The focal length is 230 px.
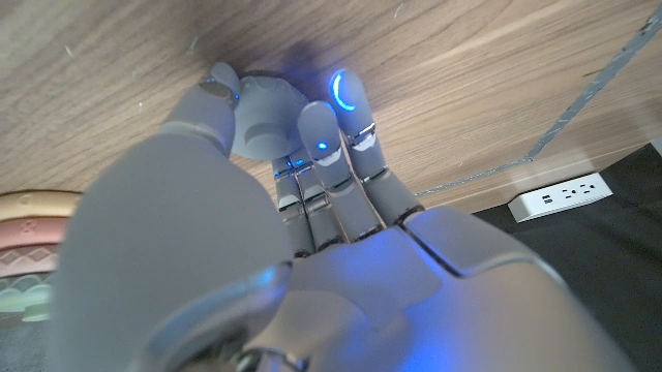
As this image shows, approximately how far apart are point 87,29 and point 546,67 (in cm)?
26.8

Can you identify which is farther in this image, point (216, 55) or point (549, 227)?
point (549, 227)

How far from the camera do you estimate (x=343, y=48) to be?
0.403 feet

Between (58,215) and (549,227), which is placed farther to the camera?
(549,227)

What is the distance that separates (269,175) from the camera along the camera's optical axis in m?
0.22

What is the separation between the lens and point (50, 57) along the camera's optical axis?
100 mm

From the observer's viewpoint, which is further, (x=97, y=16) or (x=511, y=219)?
(x=511, y=219)

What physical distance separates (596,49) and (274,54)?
221mm

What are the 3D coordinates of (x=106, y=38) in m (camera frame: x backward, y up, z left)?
(-0.098, 0.059, 0.093)

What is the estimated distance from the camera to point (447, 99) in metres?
0.18

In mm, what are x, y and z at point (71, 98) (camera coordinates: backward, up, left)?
(-117, 43, 128)

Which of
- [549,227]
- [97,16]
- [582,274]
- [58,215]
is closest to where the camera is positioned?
[97,16]

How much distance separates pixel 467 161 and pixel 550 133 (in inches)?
3.52

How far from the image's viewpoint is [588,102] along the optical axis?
0.22m

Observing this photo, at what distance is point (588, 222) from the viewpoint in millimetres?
470

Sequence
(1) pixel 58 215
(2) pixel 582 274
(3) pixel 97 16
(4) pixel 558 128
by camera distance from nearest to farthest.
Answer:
(3) pixel 97 16 → (1) pixel 58 215 → (4) pixel 558 128 → (2) pixel 582 274

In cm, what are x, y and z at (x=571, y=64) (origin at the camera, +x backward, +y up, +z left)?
(-17.0, 8.6, -18.0)

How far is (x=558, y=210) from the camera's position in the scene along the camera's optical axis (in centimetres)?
46.9

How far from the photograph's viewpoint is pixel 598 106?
0.763 ft

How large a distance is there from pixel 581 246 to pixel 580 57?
19.15 inches

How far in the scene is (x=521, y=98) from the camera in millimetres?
194

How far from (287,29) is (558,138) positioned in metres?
0.35

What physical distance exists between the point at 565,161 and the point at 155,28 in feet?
1.69
